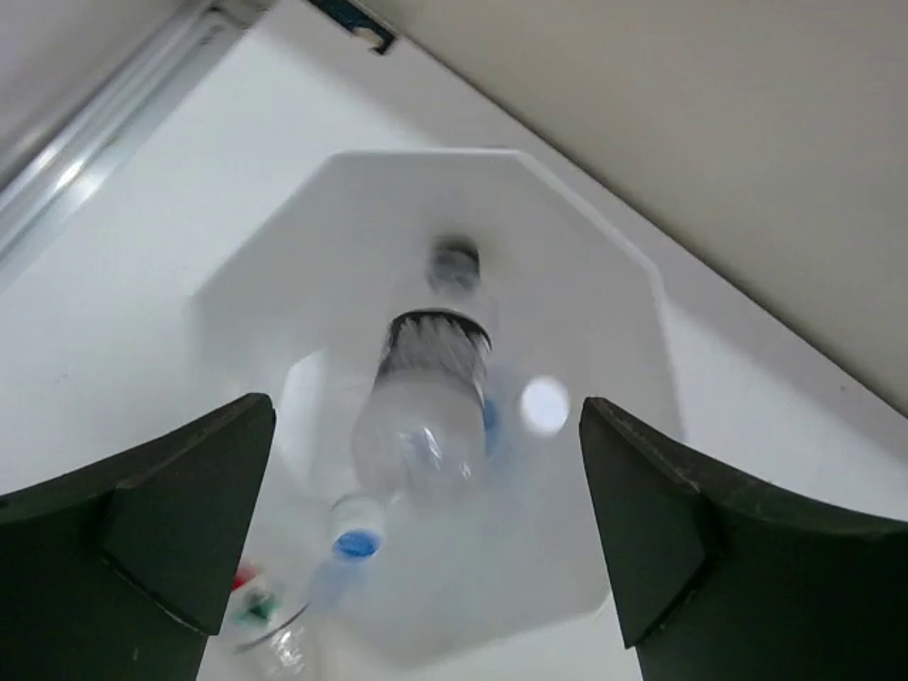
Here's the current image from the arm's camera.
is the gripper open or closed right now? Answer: Open
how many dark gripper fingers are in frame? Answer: There are two dark gripper fingers in frame.
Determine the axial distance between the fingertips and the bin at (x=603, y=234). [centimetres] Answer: 13.0
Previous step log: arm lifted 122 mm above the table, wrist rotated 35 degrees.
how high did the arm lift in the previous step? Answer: The arm lifted 122 mm above the table.
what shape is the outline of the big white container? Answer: Roughly octagonal
